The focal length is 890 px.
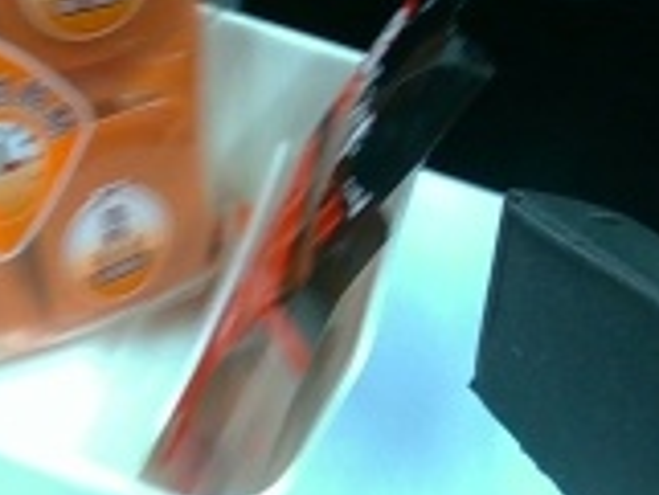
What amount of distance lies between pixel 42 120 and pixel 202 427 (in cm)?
8.8

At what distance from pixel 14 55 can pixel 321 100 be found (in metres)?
0.10

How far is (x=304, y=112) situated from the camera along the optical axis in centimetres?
28.0

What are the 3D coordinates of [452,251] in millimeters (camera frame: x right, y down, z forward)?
(47, 2, 377)

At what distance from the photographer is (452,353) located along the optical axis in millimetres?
333

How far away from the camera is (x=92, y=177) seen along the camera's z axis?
0.24 meters

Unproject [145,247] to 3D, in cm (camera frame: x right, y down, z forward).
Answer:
(-5.5, 0.0, 26.1)

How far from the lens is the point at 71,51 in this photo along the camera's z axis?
0.22 m

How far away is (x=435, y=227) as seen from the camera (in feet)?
1.27

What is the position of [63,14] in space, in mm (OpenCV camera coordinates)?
(-65, -58, 213)

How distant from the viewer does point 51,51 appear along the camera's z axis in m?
0.21

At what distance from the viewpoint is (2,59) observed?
0.677 feet

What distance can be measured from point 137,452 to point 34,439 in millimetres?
30

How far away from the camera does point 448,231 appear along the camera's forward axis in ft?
1.27

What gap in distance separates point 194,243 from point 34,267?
5.6 centimetres

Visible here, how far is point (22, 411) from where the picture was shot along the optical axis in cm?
25.2

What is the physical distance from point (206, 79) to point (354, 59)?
0.04 m
